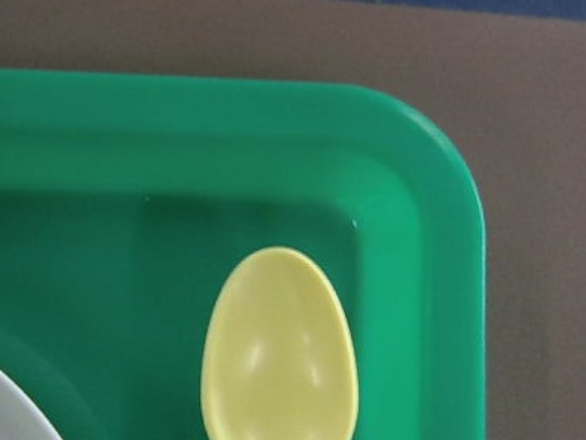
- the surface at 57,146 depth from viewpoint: 18.0cm
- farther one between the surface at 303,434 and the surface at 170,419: the surface at 170,419
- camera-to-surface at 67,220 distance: 19.7cm
